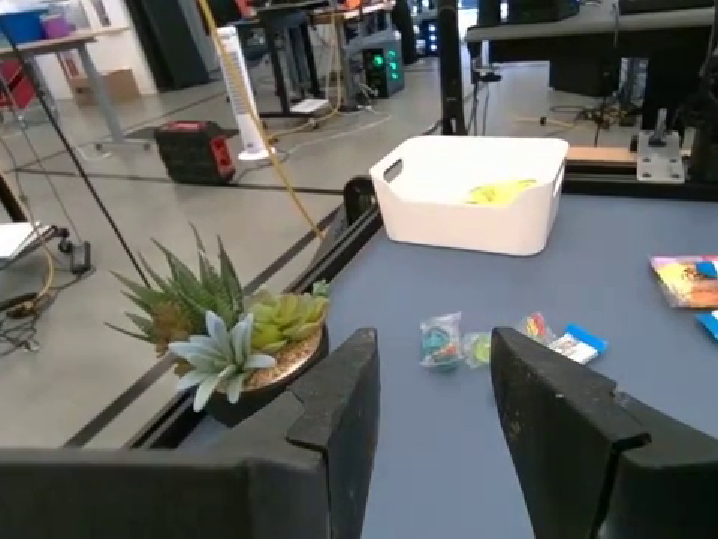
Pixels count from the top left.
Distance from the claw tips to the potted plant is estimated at 19.9 centimeters.
